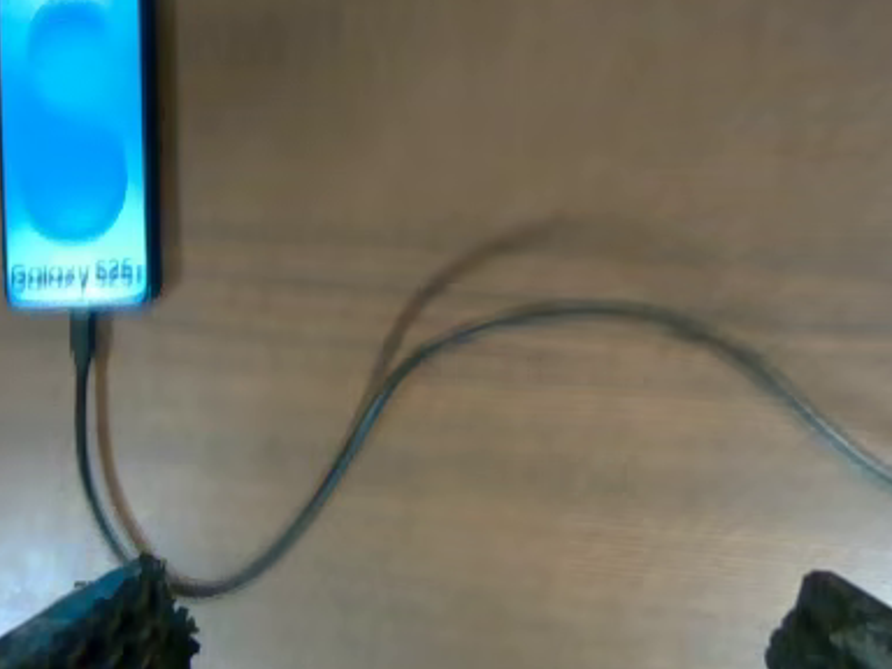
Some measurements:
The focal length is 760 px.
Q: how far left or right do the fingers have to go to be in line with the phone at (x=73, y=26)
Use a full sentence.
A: Taken left-right from the claw, the phone is located 18.2 centimeters left.
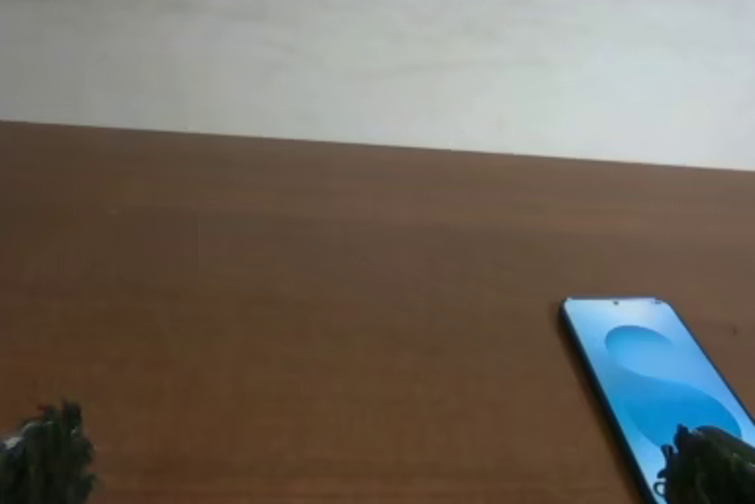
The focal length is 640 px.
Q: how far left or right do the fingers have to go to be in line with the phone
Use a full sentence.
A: Taken left-right from the claw, the phone is located 15.0 centimeters right.
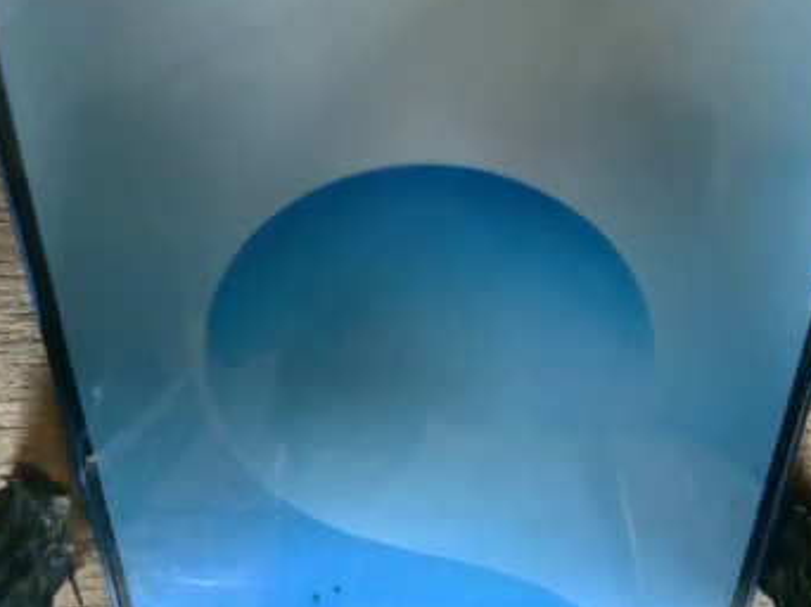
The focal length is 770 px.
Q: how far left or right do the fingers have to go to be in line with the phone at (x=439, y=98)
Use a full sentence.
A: Taken left-right from the claw, the phone is located 0.2 centimeters right.
